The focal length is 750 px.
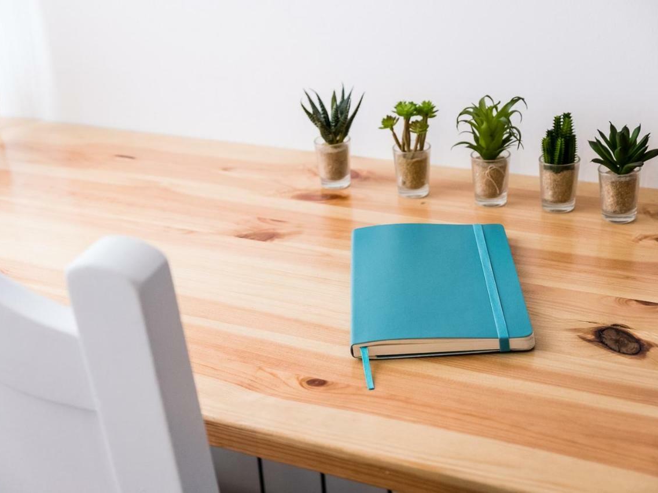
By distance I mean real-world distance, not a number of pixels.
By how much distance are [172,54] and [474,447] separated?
109 centimetres

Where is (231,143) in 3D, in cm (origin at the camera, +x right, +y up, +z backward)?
(-20, 21, -152)

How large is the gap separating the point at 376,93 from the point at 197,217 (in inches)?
15.9

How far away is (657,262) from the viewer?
3.29 feet

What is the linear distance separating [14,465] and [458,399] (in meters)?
0.41

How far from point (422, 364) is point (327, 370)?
10 centimetres

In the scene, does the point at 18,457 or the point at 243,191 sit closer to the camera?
the point at 18,457

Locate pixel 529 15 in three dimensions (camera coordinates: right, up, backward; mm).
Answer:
(317, 365, -1189)

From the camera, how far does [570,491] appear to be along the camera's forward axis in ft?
2.07

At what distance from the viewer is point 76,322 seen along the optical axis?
434 millimetres

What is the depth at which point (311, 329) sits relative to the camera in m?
0.89

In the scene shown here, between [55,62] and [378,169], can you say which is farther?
[55,62]

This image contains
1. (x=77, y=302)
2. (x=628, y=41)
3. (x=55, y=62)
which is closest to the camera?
(x=77, y=302)

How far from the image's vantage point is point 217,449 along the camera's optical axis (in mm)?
1308

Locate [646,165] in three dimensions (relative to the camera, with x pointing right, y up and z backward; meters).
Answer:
(0.51, 0.13, -1.21)

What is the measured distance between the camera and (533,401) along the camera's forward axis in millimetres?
748

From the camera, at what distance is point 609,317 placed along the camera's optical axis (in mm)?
884

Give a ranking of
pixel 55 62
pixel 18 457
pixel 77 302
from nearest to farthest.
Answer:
pixel 77 302 < pixel 18 457 < pixel 55 62

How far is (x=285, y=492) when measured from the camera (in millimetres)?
1252

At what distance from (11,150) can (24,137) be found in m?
0.07

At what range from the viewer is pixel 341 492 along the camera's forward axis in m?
1.20

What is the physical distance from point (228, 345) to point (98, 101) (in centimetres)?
95

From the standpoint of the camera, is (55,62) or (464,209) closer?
(464,209)
